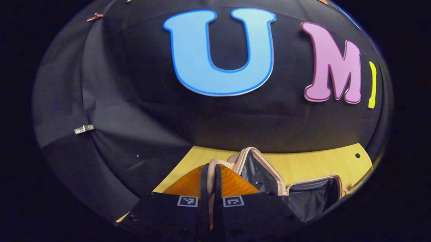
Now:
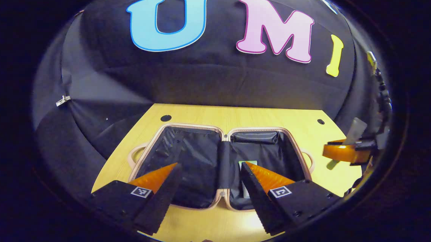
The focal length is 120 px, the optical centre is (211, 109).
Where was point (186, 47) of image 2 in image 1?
[249, 93]
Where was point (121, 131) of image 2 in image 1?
[153, 171]
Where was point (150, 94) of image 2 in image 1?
[190, 136]
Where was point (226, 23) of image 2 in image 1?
[294, 63]
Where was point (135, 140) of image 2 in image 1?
hidden
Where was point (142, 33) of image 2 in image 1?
[190, 66]
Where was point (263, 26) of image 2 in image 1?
[329, 66]
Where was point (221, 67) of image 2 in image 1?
[284, 116]
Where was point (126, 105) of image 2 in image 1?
[161, 145]
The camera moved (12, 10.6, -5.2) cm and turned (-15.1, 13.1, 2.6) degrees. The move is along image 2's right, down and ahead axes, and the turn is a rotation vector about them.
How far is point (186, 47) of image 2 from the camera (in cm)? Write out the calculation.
Same point in image 1: (249, 93)
Lens distortion: too large to triangulate
Depth ≈ 38.0 cm
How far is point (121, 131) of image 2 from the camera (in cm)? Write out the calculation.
Same point in image 1: (153, 171)
Lens distortion: too large to triangulate
Depth ≈ 56.2 cm
